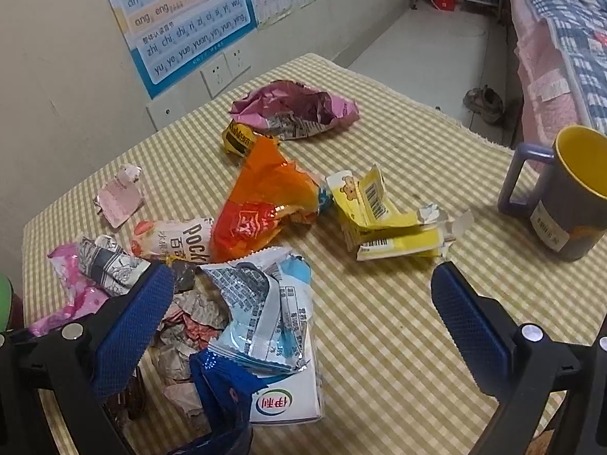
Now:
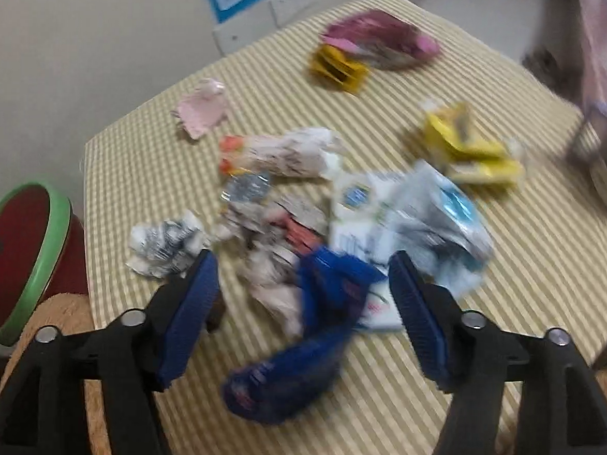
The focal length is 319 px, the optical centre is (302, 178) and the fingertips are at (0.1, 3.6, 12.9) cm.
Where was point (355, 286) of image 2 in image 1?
[234, 388]
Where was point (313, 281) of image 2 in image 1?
[204, 380]
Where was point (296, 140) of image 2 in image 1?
[201, 226]
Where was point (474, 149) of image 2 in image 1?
[382, 224]
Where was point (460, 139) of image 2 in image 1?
[368, 214]
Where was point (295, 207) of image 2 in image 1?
[190, 304]
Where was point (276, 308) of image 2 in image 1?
[178, 404]
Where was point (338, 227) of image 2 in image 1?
[230, 321]
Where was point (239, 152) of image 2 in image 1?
[150, 236]
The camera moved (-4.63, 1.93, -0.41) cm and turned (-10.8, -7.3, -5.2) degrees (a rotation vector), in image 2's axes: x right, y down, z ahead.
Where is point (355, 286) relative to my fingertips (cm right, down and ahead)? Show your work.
Match in image 1: (234, 388)
Lens distortion: too large to triangulate
Depth ≈ 13.6 cm
Right of the camera ≈ 2.4 cm
Down from the camera ≈ 4.8 cm
Offset = (right, down, depth) - fingertips = (2.4, 4.8, 13.6) - (0.1, 3.6, 12.9) = (2.3, 1.2, 0.7) cm
Would closing now pinch that exact spot? maybe
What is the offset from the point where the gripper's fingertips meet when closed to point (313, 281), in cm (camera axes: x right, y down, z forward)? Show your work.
Match in image 1: (204, 380)
Lens distortion: too large to triangulate
Depth ≈ 15.8 cm
Right of the camera ≈ 0.6 cm
Down from the camera ≈ 5.3 cm
Offset = (right, down, depth) - fingertips = (0.6, 5.3, 15.8) - (0.1, 3.6, 12.9) = (0.5, 1.7, 2.9) cm
Would closing now pinch that exact spot? no
